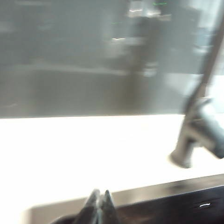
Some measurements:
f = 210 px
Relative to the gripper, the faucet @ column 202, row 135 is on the right.
